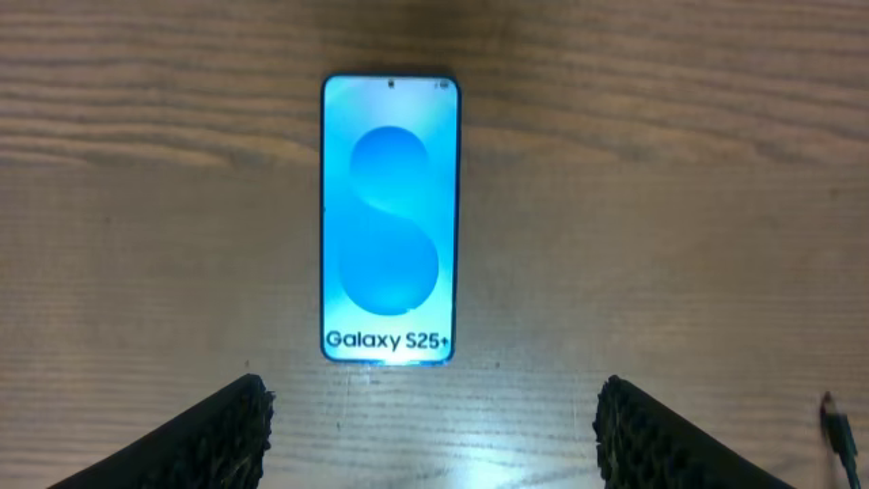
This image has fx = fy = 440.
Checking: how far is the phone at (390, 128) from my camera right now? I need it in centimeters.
Approximately 23.5 centimeters.
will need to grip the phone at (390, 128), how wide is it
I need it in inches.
Approximately 2.9 inches.
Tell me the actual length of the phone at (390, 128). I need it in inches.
Approximately 6.2 inches.
